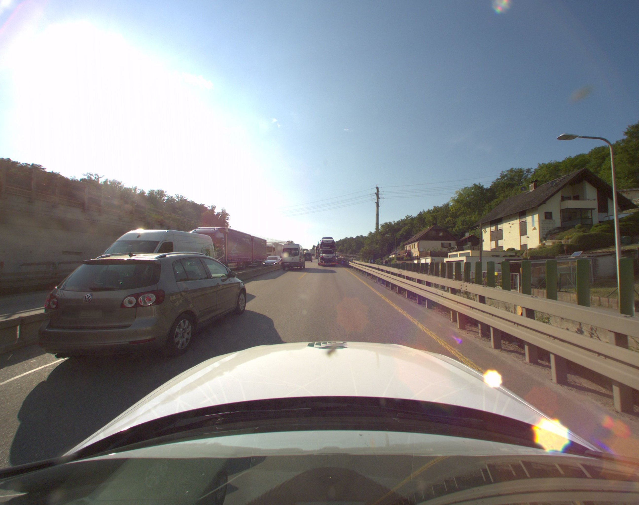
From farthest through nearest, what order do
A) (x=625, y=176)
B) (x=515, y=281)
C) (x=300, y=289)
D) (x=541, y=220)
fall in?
(x=625, y=176) > (x=541, y=220) > (x=515, y=281) > (x=300, y=289)

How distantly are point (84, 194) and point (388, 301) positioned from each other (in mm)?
19502

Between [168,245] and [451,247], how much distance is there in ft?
175

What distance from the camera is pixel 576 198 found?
3283 centimetres

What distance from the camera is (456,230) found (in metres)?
71.5

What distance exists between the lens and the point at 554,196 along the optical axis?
31.5 m

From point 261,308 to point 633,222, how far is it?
39.4 metres

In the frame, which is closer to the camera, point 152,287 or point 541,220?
point 152,287

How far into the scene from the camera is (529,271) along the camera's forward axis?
19.5 feet

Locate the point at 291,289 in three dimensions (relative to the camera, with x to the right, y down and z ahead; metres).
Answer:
(-1.44, 1.66, 10.46)

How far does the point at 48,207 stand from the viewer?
13.3 m

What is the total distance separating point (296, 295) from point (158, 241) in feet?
18.4

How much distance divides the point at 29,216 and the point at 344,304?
56.5ft

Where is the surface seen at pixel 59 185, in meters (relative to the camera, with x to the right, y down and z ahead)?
(-15.06, -3.71, 13.60)

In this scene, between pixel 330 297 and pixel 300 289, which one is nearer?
pixel 330 297

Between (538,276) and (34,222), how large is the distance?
1186 inches

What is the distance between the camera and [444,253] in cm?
4738

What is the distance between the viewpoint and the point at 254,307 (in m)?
6.94

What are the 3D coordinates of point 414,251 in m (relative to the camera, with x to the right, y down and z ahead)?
(23.17, 0.09, 61.16)

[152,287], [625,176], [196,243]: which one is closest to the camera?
[152,287]

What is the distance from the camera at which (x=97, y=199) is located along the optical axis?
16045mm

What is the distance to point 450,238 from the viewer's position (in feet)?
188

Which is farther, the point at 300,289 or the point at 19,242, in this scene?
the point at 19,242
